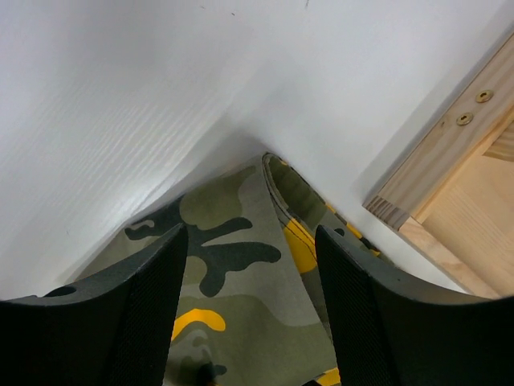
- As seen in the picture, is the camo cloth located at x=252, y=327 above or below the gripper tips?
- Below
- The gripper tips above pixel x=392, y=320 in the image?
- Yes
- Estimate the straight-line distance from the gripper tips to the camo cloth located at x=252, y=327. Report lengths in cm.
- Approx. 12.7cm
